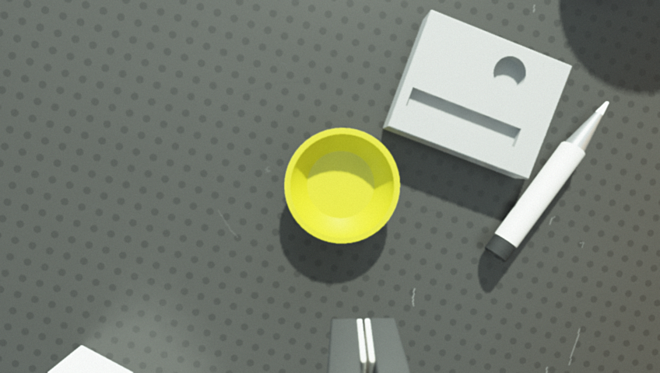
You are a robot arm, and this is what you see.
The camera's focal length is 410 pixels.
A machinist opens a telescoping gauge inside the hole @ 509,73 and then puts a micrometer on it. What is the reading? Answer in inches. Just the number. 0.7
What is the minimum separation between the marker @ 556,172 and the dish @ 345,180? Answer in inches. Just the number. 2.3
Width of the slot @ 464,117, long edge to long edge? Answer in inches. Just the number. 0.4
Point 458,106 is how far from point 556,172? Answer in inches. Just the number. 2.6
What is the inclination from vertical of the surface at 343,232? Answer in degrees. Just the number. 33
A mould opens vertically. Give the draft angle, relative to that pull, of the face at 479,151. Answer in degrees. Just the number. 90
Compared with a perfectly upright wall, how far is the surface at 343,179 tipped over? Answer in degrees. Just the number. 90
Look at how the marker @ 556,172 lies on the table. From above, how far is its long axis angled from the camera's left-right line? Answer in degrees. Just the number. 54
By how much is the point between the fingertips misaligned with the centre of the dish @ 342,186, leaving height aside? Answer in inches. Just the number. 1.7
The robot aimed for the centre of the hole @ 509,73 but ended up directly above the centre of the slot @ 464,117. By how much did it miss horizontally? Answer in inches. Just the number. 1.3
